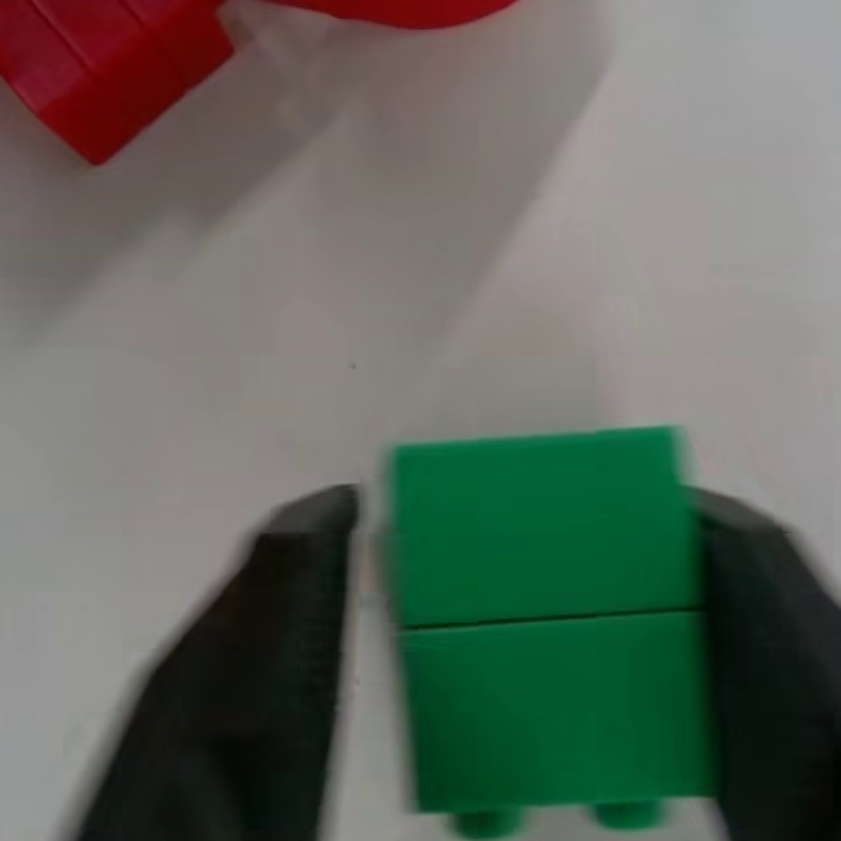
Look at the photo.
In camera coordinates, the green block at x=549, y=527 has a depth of 0.08 metres.
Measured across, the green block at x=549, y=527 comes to 0.02 metres.
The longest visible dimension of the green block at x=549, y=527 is 0.03 metres.
